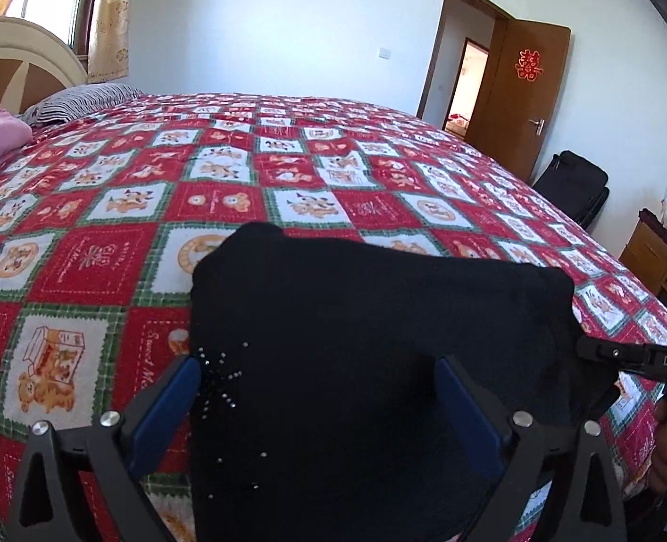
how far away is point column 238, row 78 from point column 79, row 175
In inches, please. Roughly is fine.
80 inches

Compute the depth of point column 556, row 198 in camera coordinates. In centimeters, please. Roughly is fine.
166 centimeters

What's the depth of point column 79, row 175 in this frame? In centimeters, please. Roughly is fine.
26 centimeters

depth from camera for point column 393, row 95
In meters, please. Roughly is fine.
2.12 meters

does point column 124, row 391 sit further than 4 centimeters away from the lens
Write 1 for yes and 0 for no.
1

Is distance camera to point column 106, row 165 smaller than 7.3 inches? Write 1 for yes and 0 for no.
0

